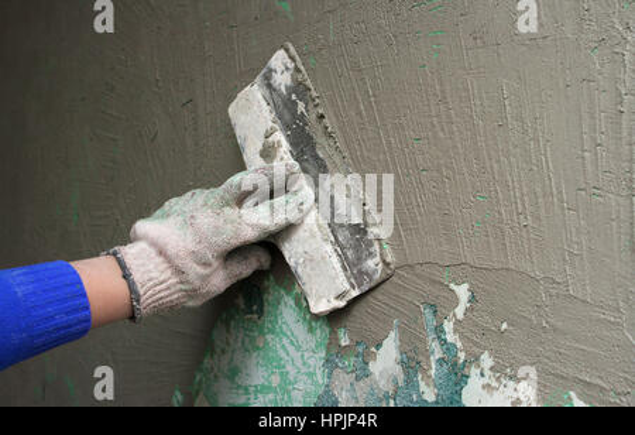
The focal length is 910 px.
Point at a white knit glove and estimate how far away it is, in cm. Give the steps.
Location: (208, 240)
Endpoints: (131, 288), (302, 184)
Size in pixels = sqrt((302 - 131)^2 + (288 - 184)^2) = 200 px
Real size ≈ 19.1 cm
Distance from the camera = focal length * real size / size in pixels = 910 * 19.1 / 200 = 86.9 cm
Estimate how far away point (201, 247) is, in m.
0.863
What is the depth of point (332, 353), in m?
0.909
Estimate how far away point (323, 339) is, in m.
0.916
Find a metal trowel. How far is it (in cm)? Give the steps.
Location: (316, 151)
Endpoints: (265, 67), (350, 298)
Size in pixels = sqrt((350 - 265)^2 + (298 - 67)^2) = 246 px
Real size ≈ 23.9 cm
Distance from the camera = focal length * real size / size in pixels = 910 * 23.9 / 246 = 88.4 cm
